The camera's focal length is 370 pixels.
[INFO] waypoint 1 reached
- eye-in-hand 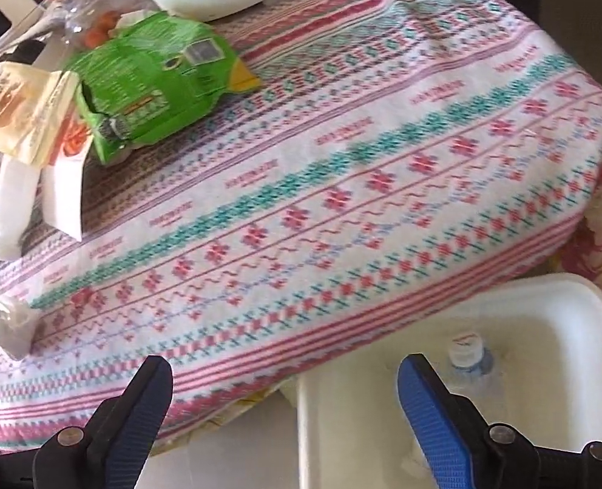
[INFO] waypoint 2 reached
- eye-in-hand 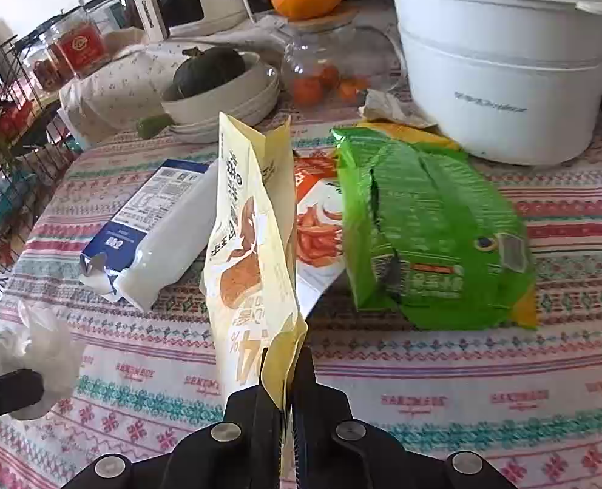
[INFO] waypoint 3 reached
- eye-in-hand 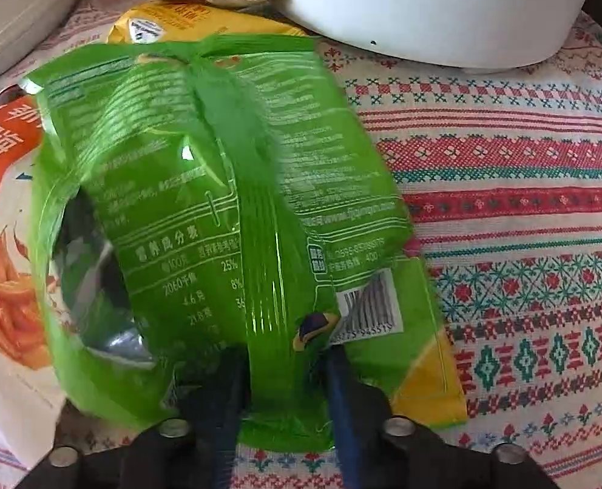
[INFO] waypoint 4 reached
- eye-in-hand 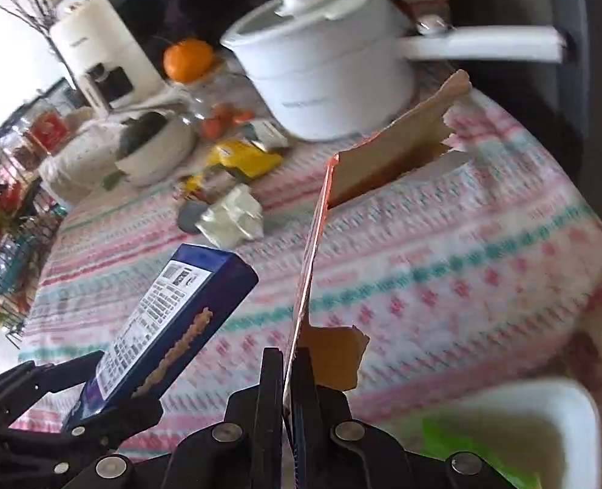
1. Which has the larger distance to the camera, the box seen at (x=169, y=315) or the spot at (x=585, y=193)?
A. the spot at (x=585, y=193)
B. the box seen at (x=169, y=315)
A.
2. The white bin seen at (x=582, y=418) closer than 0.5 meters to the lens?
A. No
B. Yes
B.
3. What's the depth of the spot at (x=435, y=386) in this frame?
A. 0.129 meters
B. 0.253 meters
B.
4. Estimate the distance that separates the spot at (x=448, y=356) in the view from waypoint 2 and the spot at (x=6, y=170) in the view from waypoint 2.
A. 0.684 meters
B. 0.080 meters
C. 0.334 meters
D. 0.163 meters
A.
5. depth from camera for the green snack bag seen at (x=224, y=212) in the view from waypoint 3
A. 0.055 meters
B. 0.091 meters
B.
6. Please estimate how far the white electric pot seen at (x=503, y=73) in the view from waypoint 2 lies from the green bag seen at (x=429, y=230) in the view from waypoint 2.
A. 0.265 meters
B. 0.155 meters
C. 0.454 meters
B.
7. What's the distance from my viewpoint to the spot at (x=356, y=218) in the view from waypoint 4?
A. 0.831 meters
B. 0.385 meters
B.
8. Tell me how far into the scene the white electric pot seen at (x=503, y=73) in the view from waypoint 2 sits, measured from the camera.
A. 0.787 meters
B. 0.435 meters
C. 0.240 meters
C.
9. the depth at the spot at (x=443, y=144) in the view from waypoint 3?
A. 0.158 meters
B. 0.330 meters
A.
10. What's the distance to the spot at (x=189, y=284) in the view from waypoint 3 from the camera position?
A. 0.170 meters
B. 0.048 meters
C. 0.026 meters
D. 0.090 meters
D.
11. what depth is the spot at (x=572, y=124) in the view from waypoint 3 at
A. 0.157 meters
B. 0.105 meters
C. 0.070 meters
A.
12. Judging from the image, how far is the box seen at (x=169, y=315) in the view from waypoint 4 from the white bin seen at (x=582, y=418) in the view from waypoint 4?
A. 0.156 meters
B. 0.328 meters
B.
